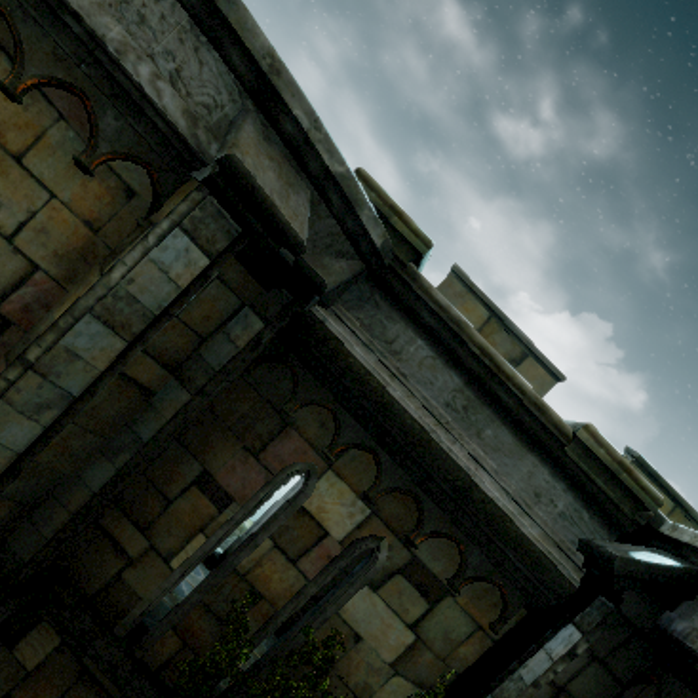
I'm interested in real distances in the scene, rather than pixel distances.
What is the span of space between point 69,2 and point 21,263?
66.2 inches

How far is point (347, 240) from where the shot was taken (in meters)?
5.39

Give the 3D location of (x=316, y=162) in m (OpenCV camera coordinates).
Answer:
(-0.26, -1.36, 4.73)

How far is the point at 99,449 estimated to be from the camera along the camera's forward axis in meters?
5.34

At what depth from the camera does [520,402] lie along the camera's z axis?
5.54 meters

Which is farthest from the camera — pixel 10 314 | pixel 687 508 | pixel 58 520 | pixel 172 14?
pixel 687 508

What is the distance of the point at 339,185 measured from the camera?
4863 millimetres

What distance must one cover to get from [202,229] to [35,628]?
421cm

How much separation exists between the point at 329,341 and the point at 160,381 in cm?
155

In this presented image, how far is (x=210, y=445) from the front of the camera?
5.77 m

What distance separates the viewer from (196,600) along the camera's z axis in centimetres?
558

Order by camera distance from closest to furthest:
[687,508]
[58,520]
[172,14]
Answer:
[172,14] → [58,520] → [687,508]

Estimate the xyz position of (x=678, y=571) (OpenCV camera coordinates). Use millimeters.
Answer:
(2451, 1679, 4498)

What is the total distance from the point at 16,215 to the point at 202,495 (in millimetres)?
2898

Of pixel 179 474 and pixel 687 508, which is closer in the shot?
pixel 179 474

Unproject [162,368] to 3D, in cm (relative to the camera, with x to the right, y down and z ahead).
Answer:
(-164, 18, 528)

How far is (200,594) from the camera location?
5580 millimetres

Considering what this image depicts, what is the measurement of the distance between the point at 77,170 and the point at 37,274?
2.62 ft

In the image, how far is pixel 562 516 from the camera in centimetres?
554

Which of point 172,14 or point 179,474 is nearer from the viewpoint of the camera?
point 172,14

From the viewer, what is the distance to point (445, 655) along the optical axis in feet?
18.1

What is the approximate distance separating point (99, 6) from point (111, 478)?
3580 mm

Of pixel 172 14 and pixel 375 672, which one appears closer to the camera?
pixel 172 14
